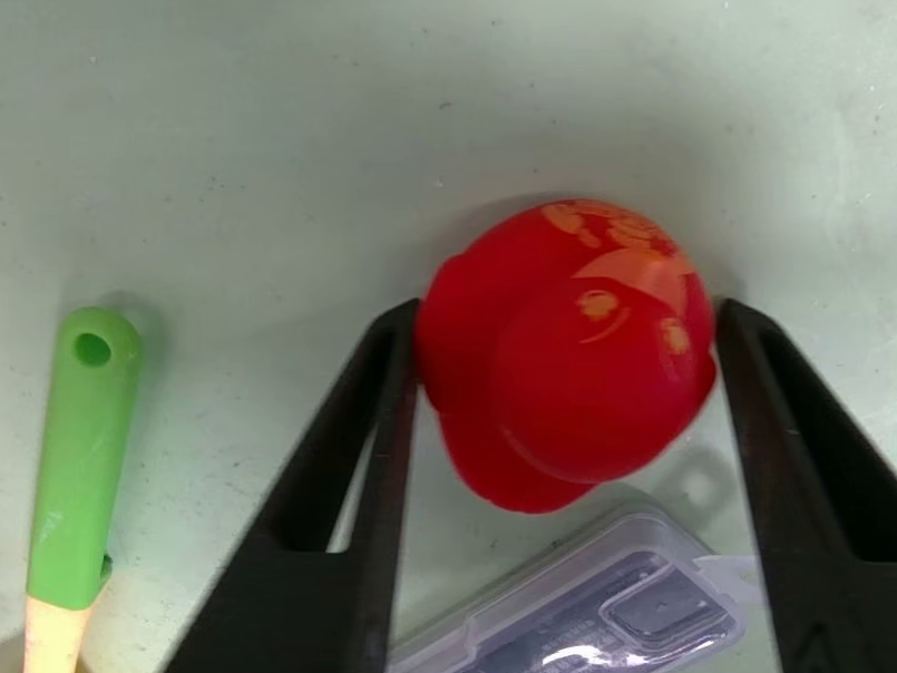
Tell me how wide the red duck toy is. A rough figure will do.
Answer:
About 47 mm, judging by the image.
How far into the scene is the red duck toy, counting from the camera? A rough figure will do.
Answer:
About 106 mm from the camera.
